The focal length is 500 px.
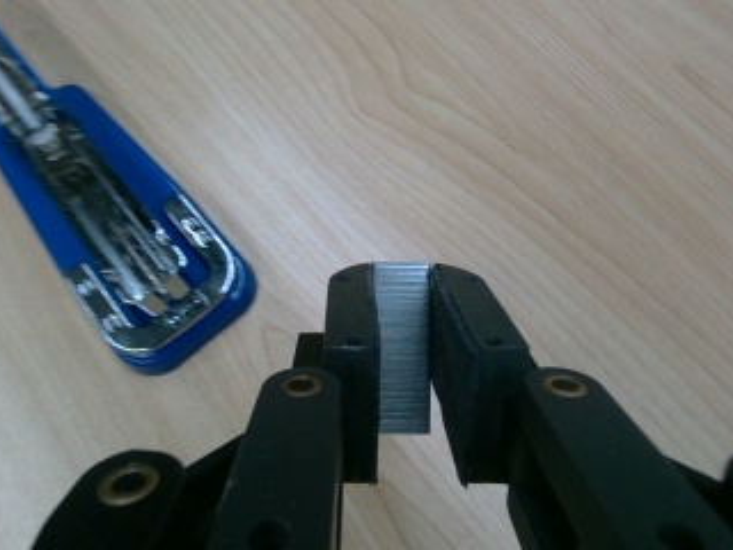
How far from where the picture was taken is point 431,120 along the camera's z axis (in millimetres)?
222

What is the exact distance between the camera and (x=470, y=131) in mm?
219

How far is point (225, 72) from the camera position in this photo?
0.762 feet

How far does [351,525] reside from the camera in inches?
6.45

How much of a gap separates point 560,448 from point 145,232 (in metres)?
0.16

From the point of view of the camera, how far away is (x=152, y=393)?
0.18m

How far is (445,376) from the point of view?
0.293 ft

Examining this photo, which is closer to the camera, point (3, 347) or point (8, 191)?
point (3, 347)

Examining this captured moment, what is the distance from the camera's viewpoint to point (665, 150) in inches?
8.47

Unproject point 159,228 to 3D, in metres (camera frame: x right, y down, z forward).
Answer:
(-0.077, -0.017, 0.182)

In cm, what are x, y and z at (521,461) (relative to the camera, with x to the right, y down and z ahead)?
(2.3, 2.7, 7.3)

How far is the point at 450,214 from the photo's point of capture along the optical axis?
0.20 meters

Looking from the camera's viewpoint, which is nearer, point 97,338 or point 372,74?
point 97,338

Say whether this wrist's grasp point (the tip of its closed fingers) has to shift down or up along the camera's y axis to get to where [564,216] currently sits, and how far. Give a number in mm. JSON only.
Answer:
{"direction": "up", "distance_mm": 30}

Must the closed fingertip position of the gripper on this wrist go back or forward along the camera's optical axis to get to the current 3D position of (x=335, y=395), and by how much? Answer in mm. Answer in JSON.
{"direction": "back", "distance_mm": 45}

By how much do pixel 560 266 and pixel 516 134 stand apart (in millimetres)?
63

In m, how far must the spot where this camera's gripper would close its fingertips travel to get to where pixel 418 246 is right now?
0.09

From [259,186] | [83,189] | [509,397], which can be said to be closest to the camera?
[509,397]

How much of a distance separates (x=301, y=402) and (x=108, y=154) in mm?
176

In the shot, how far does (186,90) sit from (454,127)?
0.12m

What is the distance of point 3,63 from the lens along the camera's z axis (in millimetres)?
193

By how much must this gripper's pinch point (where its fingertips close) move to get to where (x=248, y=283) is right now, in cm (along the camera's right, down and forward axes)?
(-5.1, -0.3, 7.5)

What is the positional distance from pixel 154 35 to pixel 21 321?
0.486 ft

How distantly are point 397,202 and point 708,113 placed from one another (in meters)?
0.15

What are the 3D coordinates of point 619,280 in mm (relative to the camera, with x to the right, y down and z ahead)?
(98, 2, 194)

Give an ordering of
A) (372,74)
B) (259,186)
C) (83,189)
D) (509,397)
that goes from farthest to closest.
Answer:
(372,74)
(259,186)
(83,189)
(509,397)

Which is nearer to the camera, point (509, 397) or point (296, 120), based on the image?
point (509, 397)
